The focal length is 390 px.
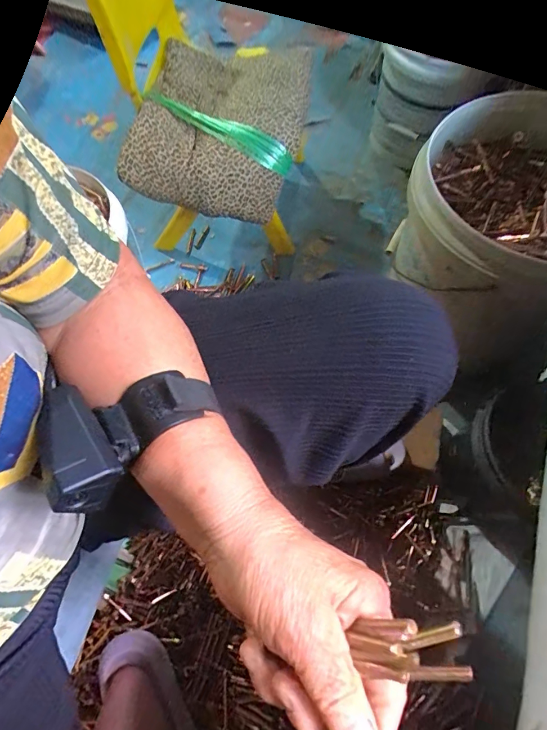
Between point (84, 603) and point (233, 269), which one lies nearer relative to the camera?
point (84, 603)

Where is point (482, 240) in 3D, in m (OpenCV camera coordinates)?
(0.236, -0.140, 0.440)

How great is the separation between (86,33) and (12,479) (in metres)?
1.299

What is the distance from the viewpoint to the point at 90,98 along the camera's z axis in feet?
3.570

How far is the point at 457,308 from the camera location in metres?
0.555

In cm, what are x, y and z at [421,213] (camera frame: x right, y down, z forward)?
(19.7, -20.0, 51.6)

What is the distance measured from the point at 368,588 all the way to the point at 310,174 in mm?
911

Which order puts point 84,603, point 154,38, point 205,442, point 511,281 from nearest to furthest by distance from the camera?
1. point 205,442
2. point 84,603
3. point 511,281
4. point 154,38

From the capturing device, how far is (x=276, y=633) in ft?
0.522

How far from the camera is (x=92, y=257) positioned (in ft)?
0.793

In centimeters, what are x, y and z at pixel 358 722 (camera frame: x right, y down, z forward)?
(3.4, 14.3, 15.5)

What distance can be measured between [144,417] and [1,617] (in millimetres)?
147

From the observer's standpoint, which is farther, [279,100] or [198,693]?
[279,100]

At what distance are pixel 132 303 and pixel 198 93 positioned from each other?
0.627 metres

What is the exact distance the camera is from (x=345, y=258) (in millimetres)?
904

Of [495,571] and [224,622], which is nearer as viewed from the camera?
[224,622]

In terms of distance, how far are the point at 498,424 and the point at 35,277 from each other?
22.93 inches

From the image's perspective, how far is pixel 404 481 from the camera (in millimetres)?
655

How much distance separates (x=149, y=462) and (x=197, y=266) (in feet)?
2.298

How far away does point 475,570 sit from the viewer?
2.053 ft

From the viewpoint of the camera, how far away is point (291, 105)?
0.641 metres

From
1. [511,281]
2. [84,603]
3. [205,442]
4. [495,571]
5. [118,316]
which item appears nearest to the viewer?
[205,442]

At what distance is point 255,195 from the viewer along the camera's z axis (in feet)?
2.120
